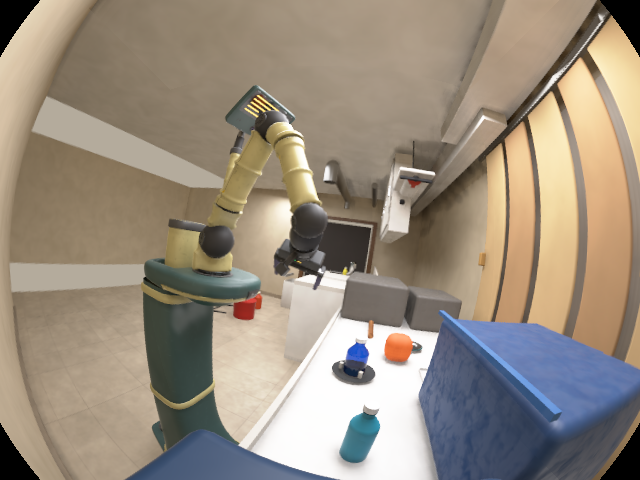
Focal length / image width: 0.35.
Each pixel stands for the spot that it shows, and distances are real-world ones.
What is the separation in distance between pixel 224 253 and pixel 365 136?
6.796 ft

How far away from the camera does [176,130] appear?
2.336 m

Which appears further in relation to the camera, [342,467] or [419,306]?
[419,306]

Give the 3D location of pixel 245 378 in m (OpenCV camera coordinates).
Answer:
(-0.735, 1.367, 1.813)

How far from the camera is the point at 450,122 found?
1.325 metres

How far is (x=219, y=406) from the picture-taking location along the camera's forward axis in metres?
1.306

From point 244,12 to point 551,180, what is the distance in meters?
1.856

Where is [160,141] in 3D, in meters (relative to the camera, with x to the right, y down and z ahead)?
(-2.562, -1.582, 2.677)

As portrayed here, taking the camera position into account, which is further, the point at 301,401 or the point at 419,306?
the point at 419,306

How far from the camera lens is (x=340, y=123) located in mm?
2003

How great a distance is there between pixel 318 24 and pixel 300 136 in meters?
1.030

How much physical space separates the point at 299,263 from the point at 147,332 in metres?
0.621

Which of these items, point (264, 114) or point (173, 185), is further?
point (173, 185)

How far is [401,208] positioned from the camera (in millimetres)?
2302

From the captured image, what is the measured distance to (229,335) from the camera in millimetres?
2684

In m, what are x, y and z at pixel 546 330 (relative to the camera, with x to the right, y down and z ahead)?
(0.740, 0.295, 0.407)

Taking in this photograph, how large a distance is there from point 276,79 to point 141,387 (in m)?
2.759

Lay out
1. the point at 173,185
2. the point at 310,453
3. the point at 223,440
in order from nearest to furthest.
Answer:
the point at 223,440 < the point at 310,453 < the point at 173,185

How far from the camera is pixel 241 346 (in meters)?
2.464

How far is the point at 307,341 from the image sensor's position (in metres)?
2.366

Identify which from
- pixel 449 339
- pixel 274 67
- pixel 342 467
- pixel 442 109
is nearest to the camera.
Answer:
pixel 342 467

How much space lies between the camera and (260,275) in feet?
17.538

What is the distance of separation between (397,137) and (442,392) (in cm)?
224.0
